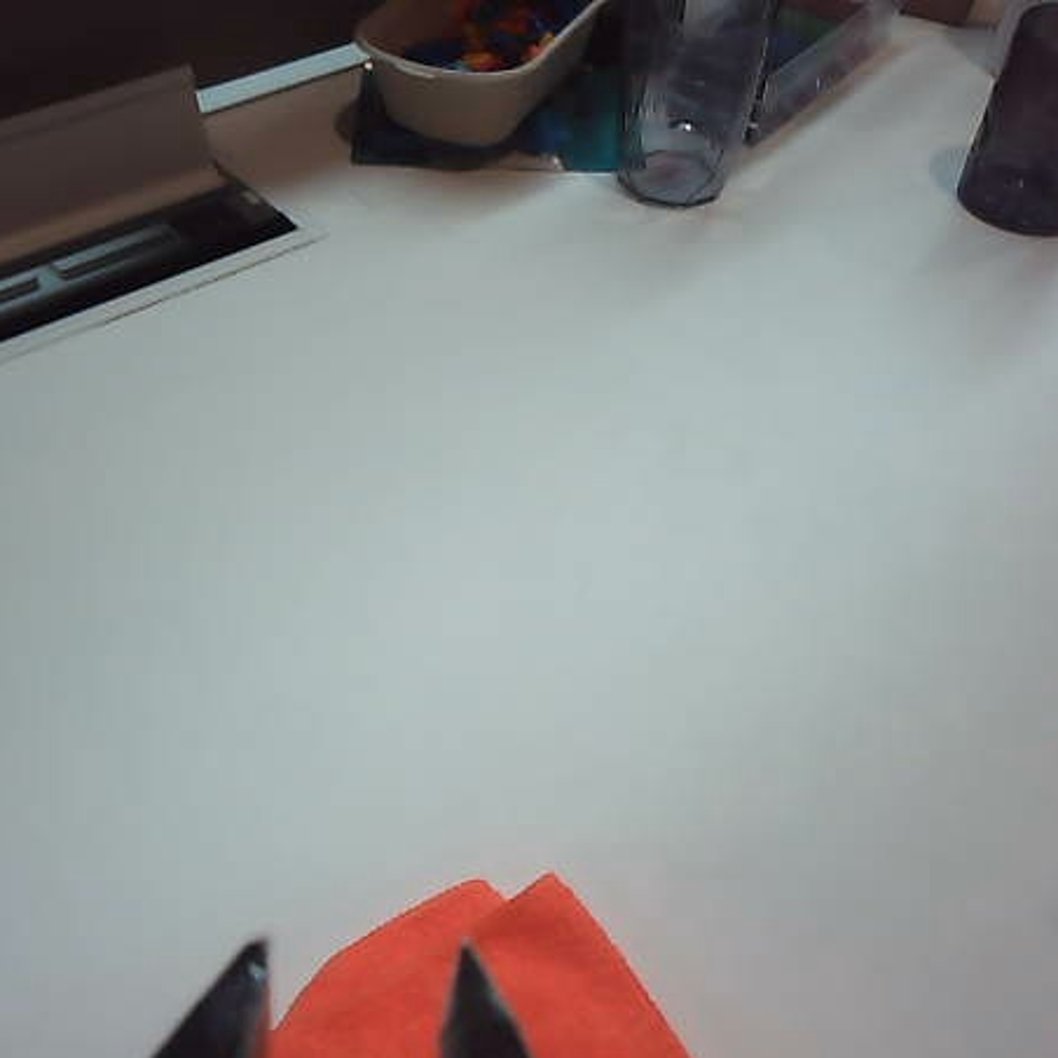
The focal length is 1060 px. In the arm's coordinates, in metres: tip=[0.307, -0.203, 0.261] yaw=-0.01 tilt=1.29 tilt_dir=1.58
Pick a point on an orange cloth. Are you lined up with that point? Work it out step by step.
Orange cloth: at (572, 1031)
Going straight down, the gripper lands: below the picture
Error right in the picture ≈ 0.030 m
Error up in the picture ≈ 0.075 m
Picture right, in the arm's axes = (cos(yaw), sin(yaw)) = (cos(-0.01), sin(-0.01)) = (1.000, -0.010)
Picture up, in the arm's axes = (-sin(yaw), cos(yaw)) = (0.010, 1.000)
Move = error right × picture right + error up × picture up = 0.030 × (1.000, -0.010) + 0.075 × (0.010, 1.000) = (0.031, 0.075) m
New position = tip + move = (0.307, -0.203) + (0.031, 0.075) = (0.338, -0.128) m
Distance to move = √(0.031² + 0.075²) = 0.081 m
Lined up (within 0.02 m)? 0.081 ≥ 0.02, so no
